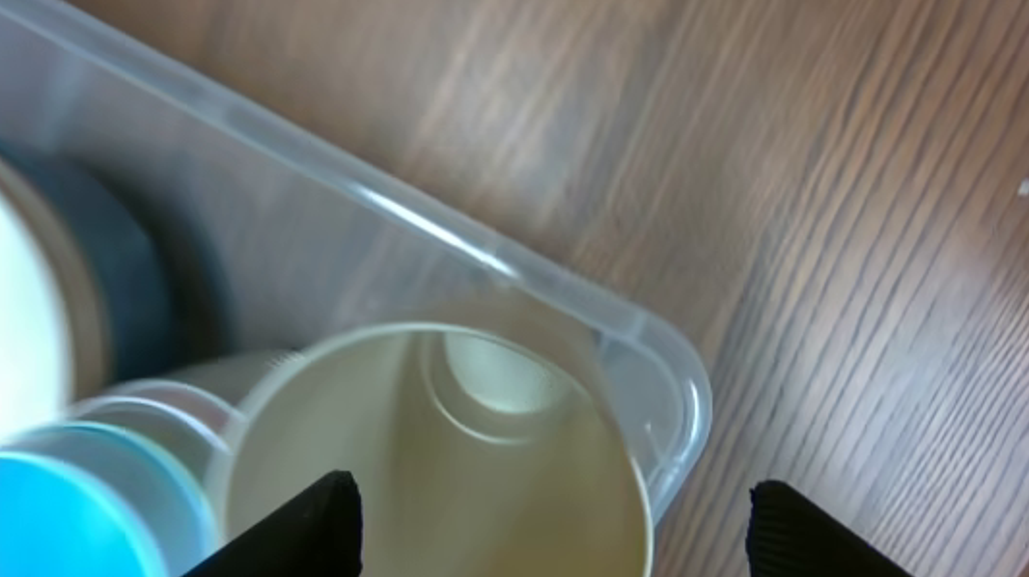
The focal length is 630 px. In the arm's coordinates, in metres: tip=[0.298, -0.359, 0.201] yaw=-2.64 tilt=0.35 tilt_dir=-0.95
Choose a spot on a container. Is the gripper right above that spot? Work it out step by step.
Container: pixel (307, 242)
Spot straight below the gripper: (578, 304)
Error right in the image ≈ -0.130 m
Error up in the image ≈ 0.028 m
Image right, in the arm's axes = (cos(yaw), sin(yaw)) = (cos(-2.64), sin(-2.64)) = (-0.877, -0.481)
Image up, in the arm's axes = (-sin(yaw), cos(yaw)) = (0.481, -0.877)
Move = error right * image right + error up * image up = -0.130 * (-0.877, -0.481) + 0.028 * (0.481, -0.877) = (0.127, 0.038) m
Goal = tip + move = (0.298, -0.359) + (0.127, 0.038) = (0.425, -0.321) m
Length of the move = sqrt(0.127^2 + 0.038^2) = 0.133 m
Lined up (within 0.02 m)? 0.133 >= 0.02, so no
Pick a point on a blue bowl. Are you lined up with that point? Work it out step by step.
Blue bowl: pixel (114, 240)
Spot straight below the gripper: (578, 304)
Error right in the image ≈ -0.180 m
Error up in the image ≈ 0.031 m
Image right, in the arm's axes = (cos(yaw), sin(yaw)) = (cos(-2.64), sin(-2.64)) = (-0.877, -0.481)
Image up, in the arm's axes = (-sin(yaw), cos(yaw)) = (0.481, -0.877)
Move = error right * image right + error up * image up = -0.180 * (-0.877, -0.481) + 0.031 * (0.481, -0.877) = (0.173, 0.059) m
Goal = tip + move = (0.298, -0.359) + (0.173, 0.059) = (0.471, -0.300) m
Length of the move = sqrt(0.173^2 + 0.059^2) = 0.183 m
Lined up (within 0.02 m)? 0.183 >= 0.02, so no
